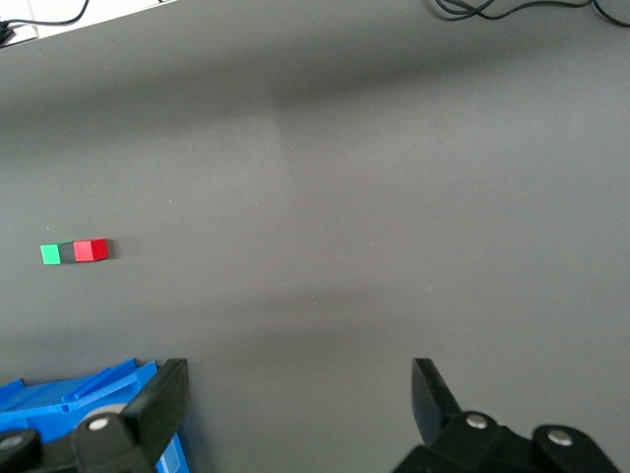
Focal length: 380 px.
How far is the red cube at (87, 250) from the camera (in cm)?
65.0
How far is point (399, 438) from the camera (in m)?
0.647
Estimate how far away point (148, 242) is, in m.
0.670
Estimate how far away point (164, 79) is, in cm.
61.8
